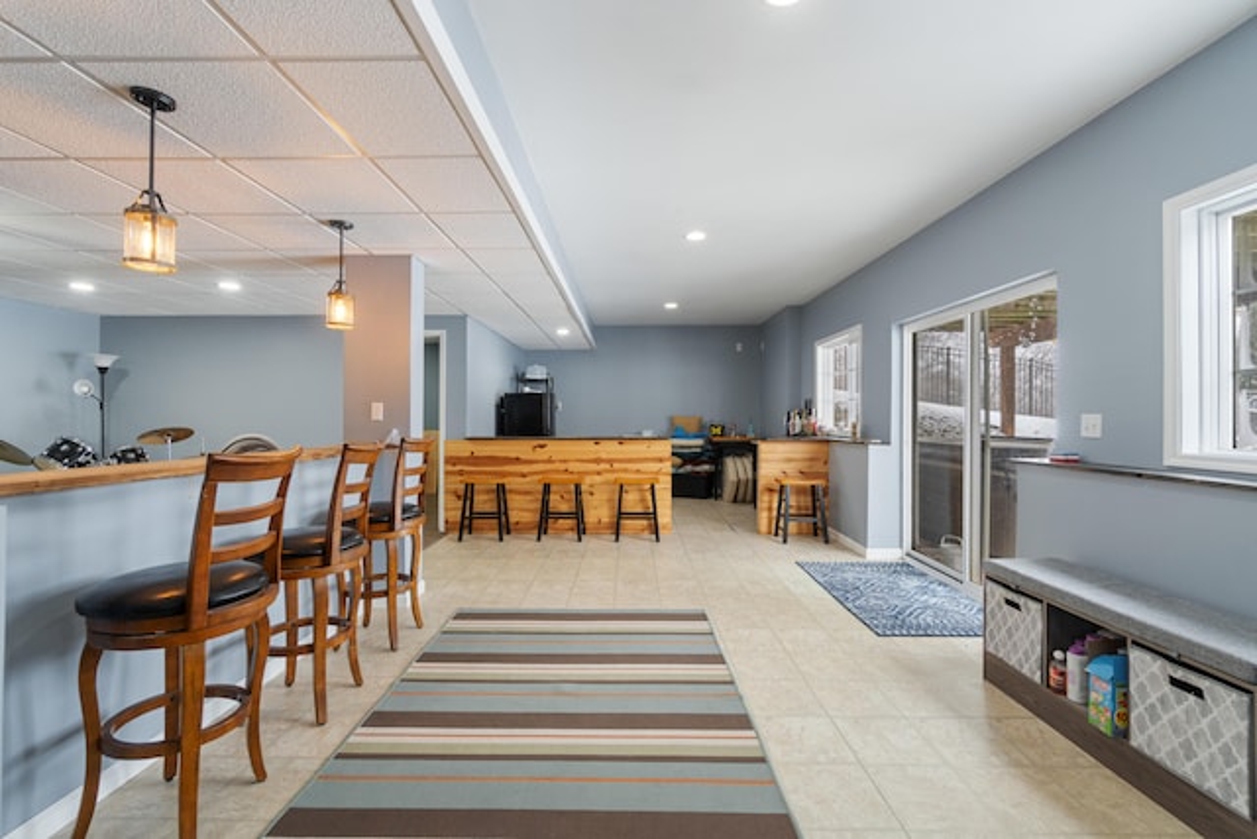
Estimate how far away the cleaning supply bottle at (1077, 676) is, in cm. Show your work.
Edge pixels: (1077, 639), (1076, 703)
Real size: about 24.1 cm
Size in the image = sqrt((1077 - 1076)^2 + (703 - 639)^2) = 64 px
Focal length: about 580 px
Depth = focal length * real size / size in the image = 580 * 24.1 / 64 = 218.4 cm
